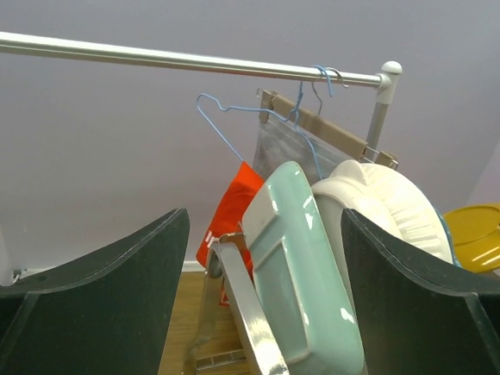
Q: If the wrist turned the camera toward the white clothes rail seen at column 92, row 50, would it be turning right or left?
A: Left.
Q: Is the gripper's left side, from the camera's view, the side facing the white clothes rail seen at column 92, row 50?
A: Yes.
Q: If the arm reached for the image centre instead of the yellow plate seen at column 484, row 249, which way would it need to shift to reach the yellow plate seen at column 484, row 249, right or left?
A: Right.
